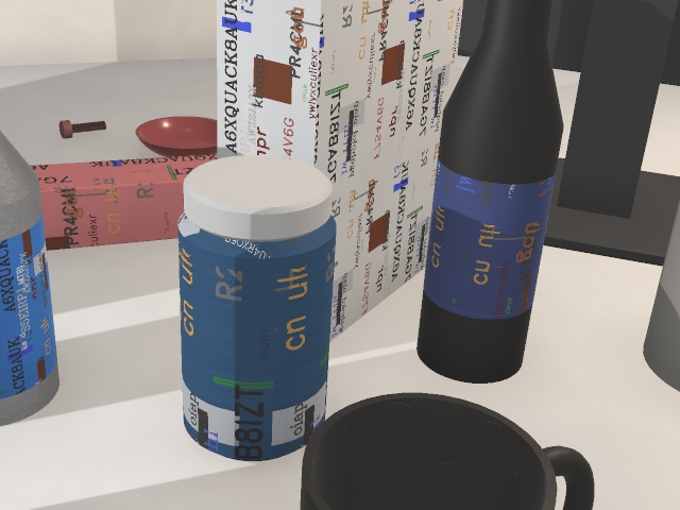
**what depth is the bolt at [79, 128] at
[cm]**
76.8 centimetres

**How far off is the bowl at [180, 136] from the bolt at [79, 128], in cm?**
8.4 centimetres

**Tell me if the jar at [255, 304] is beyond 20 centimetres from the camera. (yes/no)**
yes

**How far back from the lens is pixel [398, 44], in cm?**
46.9 centimetres

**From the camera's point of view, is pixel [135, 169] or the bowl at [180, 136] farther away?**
the bowl at [180, 136]

